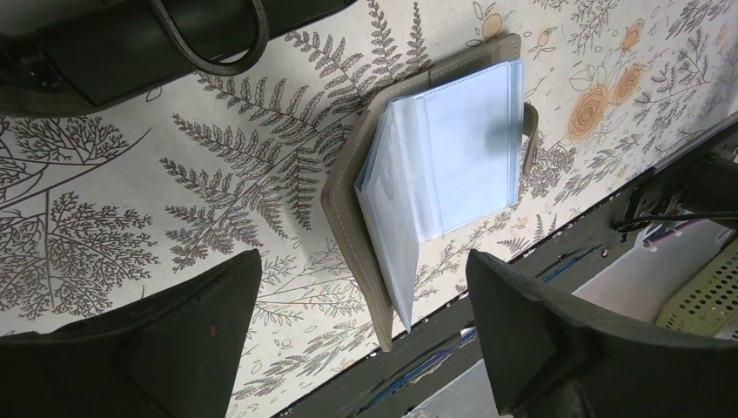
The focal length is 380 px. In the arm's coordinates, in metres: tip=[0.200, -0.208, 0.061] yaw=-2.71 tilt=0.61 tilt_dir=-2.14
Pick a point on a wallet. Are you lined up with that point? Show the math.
Wallet: at (339, 200)
Where the gripper would land, going straight down: (363, 257)
Offset right in the image ≈ -0.008 m
Offset up in the image ≈ 0.028 m
Image right, in the arm's axes = (cos(yaw), sin(yaw)) = (cos(-2.71), sin(-2.71)) = (-0.908, -0.418)
Image up, in the arm's axes = (-sin(yaw), cos(yaw)) = (0.418, -0.908)
Move = offset right × image right + offset up × image up = -0.008 × (-0.908, -0.418) + 0.028 × (0.418, -0.908) = (0.019, -0.022) m
Goal = tip + move = (0.200, -0.208) + (0.019, -0.022) = (0.219, -0.230) m
Distance to move = √(0.019² + (-0.022)²) = 0.029 m
Lined up (within 0.02 m)? 0.029 ≥ 0.02, so no
